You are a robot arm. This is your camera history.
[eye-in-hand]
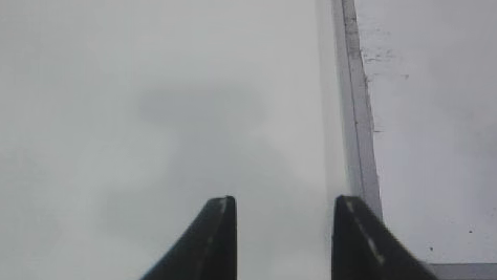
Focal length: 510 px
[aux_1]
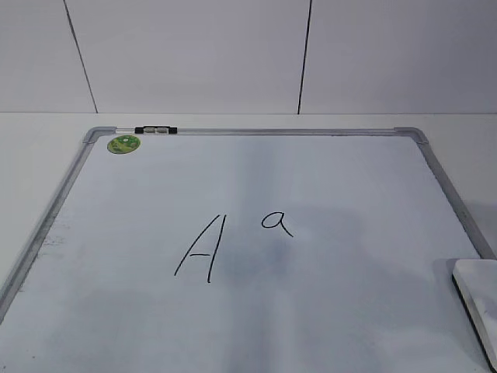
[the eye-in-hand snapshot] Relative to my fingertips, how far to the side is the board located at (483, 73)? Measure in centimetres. 15.8 cm right
